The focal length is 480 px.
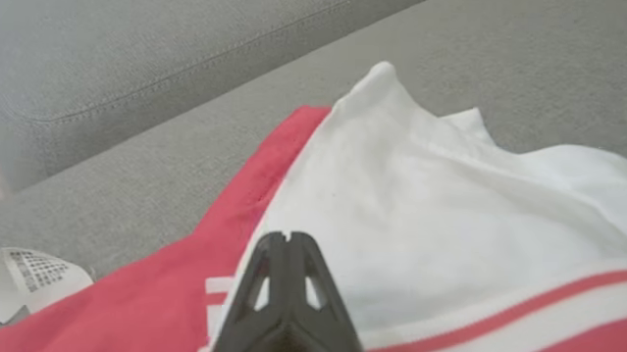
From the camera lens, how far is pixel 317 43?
0.520 metres

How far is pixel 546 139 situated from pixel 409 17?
187 mm

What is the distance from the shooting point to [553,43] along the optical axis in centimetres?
30.3

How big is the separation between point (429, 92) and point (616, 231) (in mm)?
155

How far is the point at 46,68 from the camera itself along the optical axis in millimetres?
452

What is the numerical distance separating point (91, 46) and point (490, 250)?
1.487 feet

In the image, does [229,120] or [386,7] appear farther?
[386,7]

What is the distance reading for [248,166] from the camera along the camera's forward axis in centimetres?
22.7

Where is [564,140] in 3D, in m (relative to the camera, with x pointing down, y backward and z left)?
(-0.016, -0.225, -0.114)

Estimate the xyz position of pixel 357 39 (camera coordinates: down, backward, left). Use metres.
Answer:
(-0.099, -0.358, -0.032)

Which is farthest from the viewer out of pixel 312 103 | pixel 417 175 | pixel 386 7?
pixel 386 7

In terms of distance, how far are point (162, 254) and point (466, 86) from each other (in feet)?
0.615

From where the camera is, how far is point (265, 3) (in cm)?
51.1

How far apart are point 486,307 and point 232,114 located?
213mm

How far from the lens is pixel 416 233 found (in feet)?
0.440

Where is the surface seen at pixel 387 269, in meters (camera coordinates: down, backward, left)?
(0.025, -0.128, -0.020)

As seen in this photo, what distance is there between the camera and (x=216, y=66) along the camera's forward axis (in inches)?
18.58

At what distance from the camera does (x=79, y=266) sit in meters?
0.204

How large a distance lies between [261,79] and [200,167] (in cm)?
10.3

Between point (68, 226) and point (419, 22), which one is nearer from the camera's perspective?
point (68, 226)

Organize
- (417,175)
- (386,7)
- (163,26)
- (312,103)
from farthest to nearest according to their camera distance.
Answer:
(386,7), (163,26), (312,103), (417,175)

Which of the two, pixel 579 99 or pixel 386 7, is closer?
pixel 579 99

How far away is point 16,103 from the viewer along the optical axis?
440 millimetres
